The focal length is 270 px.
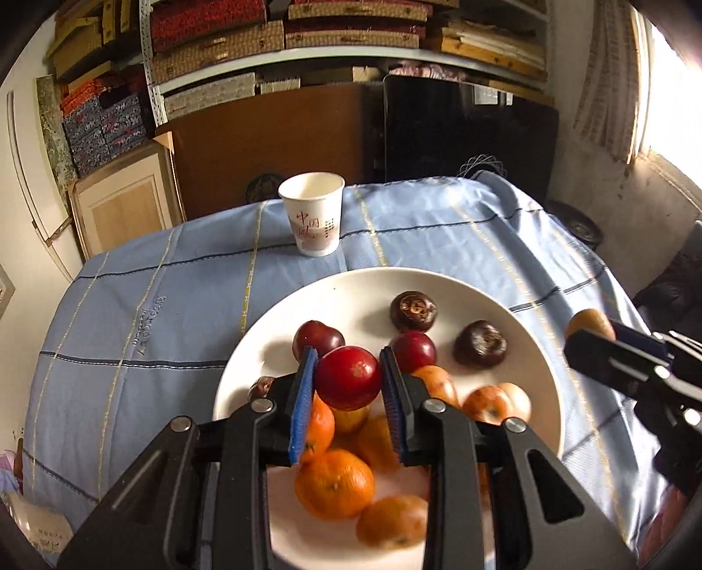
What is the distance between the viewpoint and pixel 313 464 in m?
0.126

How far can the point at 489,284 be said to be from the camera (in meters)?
0.281

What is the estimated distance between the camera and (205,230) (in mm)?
370

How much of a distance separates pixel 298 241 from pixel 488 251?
0.246 meters

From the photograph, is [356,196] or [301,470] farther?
[356,196]

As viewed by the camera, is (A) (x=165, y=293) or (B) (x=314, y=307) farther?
(A) (x=165, y=293)

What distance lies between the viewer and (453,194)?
0.415 m

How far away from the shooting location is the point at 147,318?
0.257m

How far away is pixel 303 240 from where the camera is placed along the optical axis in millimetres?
307

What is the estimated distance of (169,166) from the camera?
0.822m

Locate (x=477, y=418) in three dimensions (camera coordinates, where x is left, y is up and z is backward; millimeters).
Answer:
(-74, -74, -129)

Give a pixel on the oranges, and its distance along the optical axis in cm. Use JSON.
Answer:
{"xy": [334, 482], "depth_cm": 11.7}

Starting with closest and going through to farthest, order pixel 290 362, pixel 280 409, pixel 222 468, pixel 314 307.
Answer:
1. pixel 222 468
2. pixel 280 409
3. pixel 290 362
4. pixel 314 307

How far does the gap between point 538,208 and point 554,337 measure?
27.3 cm

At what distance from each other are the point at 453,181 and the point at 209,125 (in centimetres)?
94.5

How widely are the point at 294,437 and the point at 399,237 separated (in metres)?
0.309

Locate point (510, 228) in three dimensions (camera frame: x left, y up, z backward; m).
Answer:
(-0.240, 0.090, -0.339)

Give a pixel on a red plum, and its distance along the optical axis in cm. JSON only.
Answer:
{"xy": [349, 378], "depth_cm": 10.2}

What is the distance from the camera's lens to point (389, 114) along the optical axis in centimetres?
85.9

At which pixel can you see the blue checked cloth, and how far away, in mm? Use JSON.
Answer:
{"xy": [154, 307], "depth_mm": 271}

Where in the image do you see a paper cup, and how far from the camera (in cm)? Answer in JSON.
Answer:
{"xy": [313, 213], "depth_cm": 27.4}
